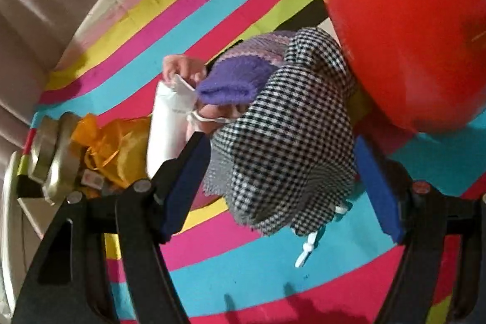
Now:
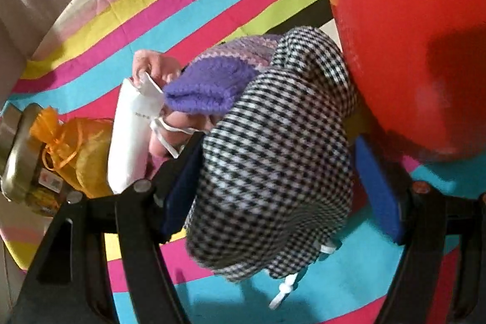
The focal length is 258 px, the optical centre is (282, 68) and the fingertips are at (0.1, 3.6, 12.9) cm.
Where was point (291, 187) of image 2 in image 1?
[305, 157]
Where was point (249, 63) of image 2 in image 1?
[266, 59]
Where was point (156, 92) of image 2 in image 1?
[188, 90]
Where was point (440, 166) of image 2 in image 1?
[434, 132]
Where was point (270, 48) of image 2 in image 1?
[282, 44]
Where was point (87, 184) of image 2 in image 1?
[128, 176]
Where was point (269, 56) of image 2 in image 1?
[282, 52]
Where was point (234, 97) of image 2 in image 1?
[257, 89]
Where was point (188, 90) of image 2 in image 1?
[218, 86]
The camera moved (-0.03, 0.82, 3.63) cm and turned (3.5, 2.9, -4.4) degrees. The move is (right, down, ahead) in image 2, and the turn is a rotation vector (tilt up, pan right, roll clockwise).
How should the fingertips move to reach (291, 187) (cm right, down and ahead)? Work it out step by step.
In image 1: (305, 157)
Lens distortion: too large to triangulate
Estimated depth: about 8.9 cm
Right of the camera: about 0.3 cm
Down from the camera: about 4.5 cm
From the fingertips = (right, down, depth) - fingertips = (0.3, 4.5, 8.9) - (0.1, 3.6, 12.9) = (0.2, 0.9, -4.0) cm
Between the fingers? maybe
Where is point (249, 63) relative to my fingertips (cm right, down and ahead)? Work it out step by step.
In image 1: (266, 59)
Lens distortion: too large to triangulate
Estimated depth: about 17.6 cm
Right of the camera = (x - centre x) * depth / focal length = (249 - 282) * 17.6 / 258 = -2.3 cm
Down from the camera = (y - centre y) * depth / focal length = (63 - 68) * 17.6 / 258 = -0.3 cm
From the fingertips = (right, down, depth) - fingertips = (-2.3, -0.3, 17.6) - (0.1, 3.6, 12.9) = (-2.4, -3.9, 4.7) cm
Between the fingers? no
